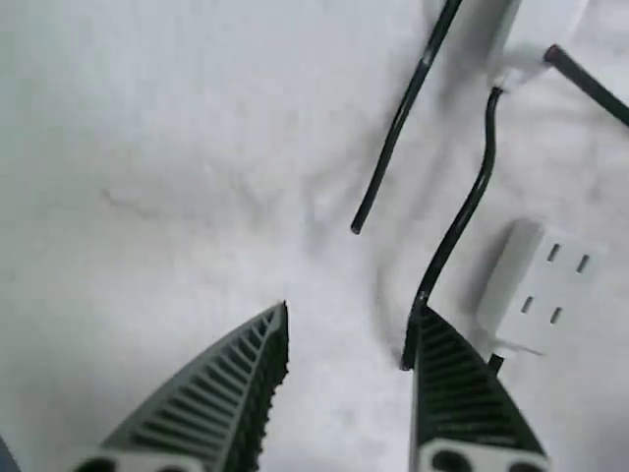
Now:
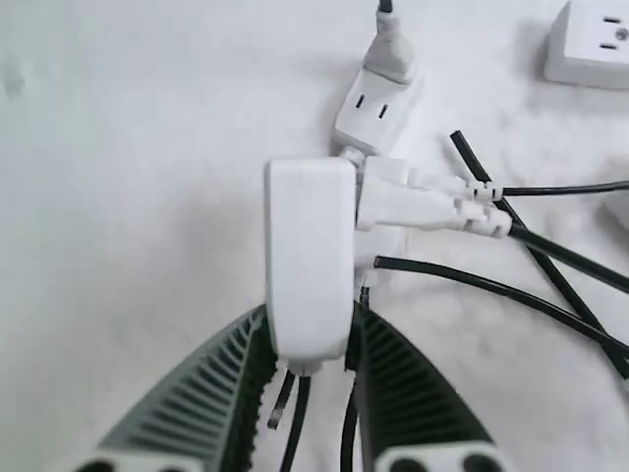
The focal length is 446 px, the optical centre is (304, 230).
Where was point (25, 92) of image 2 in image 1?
out of view
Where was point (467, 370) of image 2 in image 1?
[565, 217]
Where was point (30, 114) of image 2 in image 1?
out of view
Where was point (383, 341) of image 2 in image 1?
on the gripper
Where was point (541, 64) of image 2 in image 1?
out of view
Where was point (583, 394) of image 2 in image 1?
out of view
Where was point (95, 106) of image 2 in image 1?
out of view
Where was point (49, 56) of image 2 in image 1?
out of view
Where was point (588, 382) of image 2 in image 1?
out of view
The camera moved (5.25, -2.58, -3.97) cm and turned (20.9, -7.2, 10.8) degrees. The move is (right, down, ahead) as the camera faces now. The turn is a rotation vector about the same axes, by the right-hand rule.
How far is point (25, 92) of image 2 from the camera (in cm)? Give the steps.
Same point in image 1: out of view, so can't triangulate
Estimated depth ≈ 23.3 cm
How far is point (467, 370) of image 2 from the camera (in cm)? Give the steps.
Same point in image 1: (565, 217)
Lens distortion: small
Corrected for the turn = (565, 217) rotated by (-20.9, 7.2, -10.8) degrees = (667, 328)
Parallax in x = 667 - 467 = 200 px
Pixels from centre = 667 - 304 = 363 px
Depth = (focal length * move right - pixels from centre * move ahead) / parallax = (446 * 5.25 - 363 * (-3.97)) / 200 = (2341.5 - (-1441.11)) / 200 = 3782.61 / 200 = 18.9 cm
